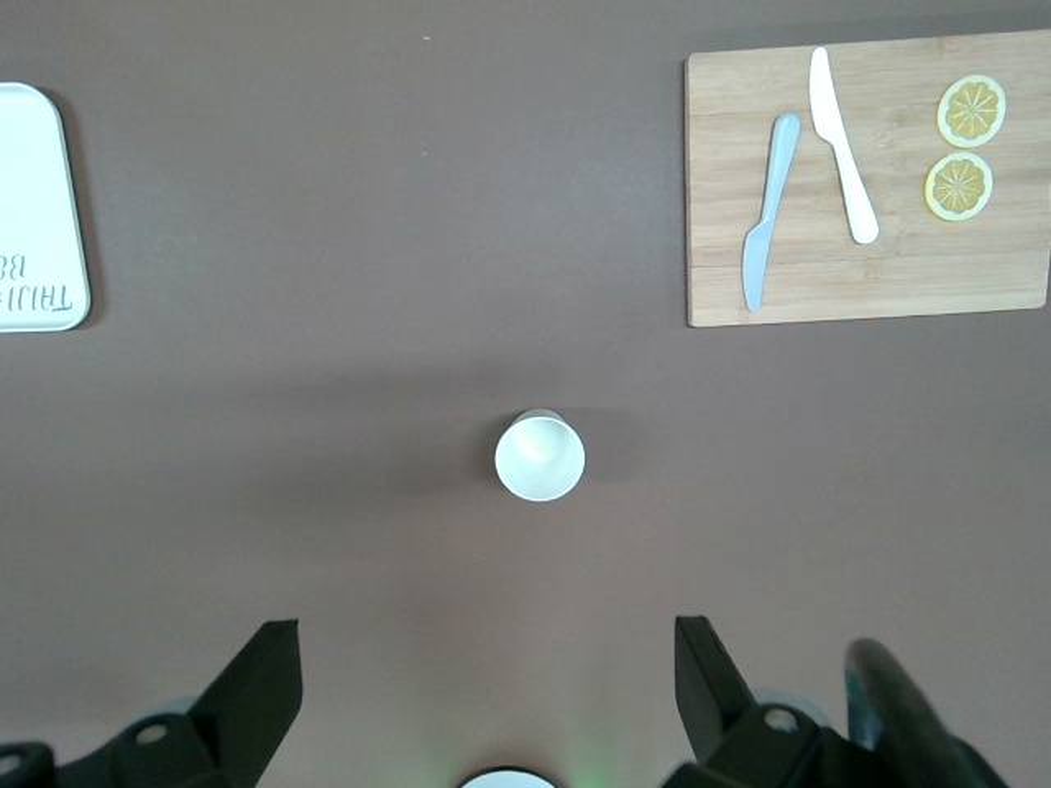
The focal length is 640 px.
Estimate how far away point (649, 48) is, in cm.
56.0
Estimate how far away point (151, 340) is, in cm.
61.3
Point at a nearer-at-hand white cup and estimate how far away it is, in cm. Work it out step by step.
Position in the image: (537, 450)
Opposite edges: (509, 428), (571, 489)
Span in the image = sqrt((571 - 509)**2 + (489 - 428)**2) = 87 px
Real span ~ 7.9 cm
Depth = focal length * real span / span in the image = 640 * 7.9 / 87 = 58.1 cm
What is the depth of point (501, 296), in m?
0.603
